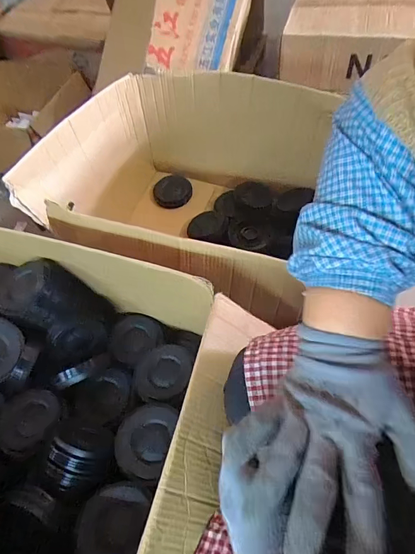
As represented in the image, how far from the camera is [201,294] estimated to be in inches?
24.11

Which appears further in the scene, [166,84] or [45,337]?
[166,84]

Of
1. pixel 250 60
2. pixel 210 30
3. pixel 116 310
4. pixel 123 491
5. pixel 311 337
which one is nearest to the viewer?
pixel 311 337

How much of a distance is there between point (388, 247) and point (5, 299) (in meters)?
0.666

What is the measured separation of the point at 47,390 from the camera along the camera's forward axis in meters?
0.680

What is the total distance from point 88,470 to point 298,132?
952 mm

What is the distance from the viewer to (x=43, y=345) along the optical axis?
0.696m

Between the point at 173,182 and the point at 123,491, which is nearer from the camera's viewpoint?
the point at 123,491

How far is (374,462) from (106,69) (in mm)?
1170

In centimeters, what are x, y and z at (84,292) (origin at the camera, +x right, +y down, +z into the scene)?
(-26.3, 3.3, 76.8)

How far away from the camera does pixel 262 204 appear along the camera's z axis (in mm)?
1064

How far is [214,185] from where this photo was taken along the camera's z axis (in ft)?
3.816

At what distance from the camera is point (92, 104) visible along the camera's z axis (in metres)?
0.855

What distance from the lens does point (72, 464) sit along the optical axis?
21.39 inches

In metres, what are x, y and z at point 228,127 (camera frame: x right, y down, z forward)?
(0.061, -0.431, 1.034)

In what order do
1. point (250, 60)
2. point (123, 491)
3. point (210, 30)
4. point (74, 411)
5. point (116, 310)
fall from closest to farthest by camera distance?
point (123, 491) → point (74, 411) → point (116, 310) → point (210, 30) → point (250, 60)

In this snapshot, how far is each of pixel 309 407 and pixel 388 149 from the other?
0.641 feet

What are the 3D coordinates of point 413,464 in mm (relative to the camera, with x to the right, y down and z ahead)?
(135, 122, 234)

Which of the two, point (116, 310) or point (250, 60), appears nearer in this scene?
point (116, 310)

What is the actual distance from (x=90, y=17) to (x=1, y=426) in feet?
5.895

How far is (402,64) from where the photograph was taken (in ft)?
0.827

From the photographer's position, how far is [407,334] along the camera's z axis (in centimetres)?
37.7

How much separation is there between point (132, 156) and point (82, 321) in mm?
579
